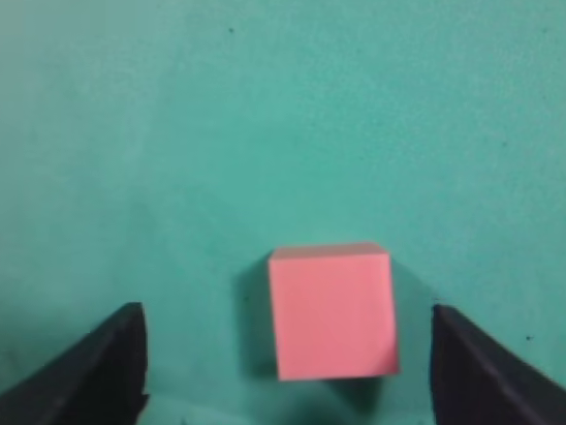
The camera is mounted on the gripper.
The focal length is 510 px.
<question>does the camera sit more than 40 cm from pixel x=126, y=224</question>
<answer>No.</answer>
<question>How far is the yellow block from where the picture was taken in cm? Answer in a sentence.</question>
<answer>This photo doesn't show any yellow block.</answer>
<question>How far off is pixel x=470, y=64 from pixel x=124, y=4 in cm? Tell me briefly.</question>
<answer>approx 11.7 cm</answer>
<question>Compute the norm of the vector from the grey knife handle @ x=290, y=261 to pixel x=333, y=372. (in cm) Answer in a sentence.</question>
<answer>I can't tell, because I don't see any grey knife handle.</answer>
